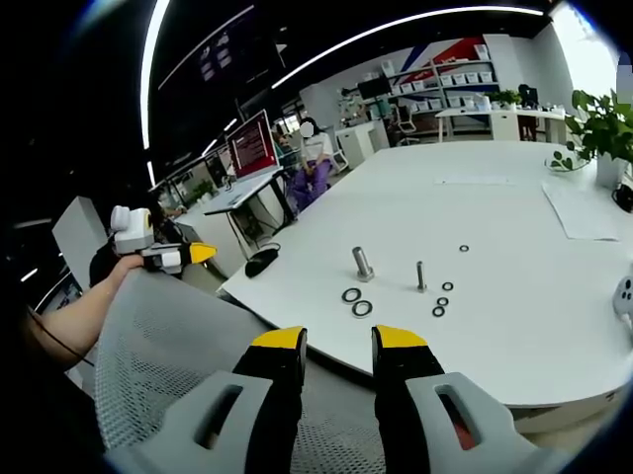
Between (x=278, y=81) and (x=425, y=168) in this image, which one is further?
(x=278, y=81)

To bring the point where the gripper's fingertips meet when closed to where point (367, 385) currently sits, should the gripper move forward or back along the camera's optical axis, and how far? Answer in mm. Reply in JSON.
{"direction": "forward", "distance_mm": 100}

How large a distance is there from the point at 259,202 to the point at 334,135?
1.522m

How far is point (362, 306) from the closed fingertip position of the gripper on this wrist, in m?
0.222

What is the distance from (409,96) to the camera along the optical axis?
4219 mm

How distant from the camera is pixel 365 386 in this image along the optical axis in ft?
0.742

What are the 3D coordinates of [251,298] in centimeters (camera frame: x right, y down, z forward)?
(-18.9, 15.1, 46.2)

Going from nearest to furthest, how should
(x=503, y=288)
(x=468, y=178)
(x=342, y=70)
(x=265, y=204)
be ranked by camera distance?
(x=503, y=288) → (x=468, y=178) → (x=265, y=204) → (x=342, y=70)

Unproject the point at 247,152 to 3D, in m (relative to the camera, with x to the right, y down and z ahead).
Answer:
(-0.366, -0.373, 0.824)

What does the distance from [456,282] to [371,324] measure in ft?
0.518

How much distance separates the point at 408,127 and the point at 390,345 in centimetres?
512.7

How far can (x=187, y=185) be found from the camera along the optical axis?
14.266 ft

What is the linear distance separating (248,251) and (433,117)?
5.016 meters

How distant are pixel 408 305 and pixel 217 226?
2.230 meters

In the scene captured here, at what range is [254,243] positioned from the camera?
2.485 m

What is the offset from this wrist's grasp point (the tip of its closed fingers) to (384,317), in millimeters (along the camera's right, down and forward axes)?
(74, 72, 175)

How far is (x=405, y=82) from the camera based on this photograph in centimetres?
413.4

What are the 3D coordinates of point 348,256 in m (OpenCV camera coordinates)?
(0.042, 0.045, 0.469)

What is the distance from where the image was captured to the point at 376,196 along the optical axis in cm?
68.1

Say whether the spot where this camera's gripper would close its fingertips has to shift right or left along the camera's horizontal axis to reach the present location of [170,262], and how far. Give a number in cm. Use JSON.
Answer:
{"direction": "left", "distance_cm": 25.9}

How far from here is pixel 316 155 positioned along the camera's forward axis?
2578mm

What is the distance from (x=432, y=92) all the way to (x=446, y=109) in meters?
0.564

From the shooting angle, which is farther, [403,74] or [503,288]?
[403,74]

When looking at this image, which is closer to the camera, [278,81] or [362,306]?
[362,306]

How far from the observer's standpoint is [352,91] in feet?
14.618

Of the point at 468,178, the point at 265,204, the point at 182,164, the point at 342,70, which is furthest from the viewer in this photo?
the point at 342,70

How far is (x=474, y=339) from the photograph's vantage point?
8.14 inches
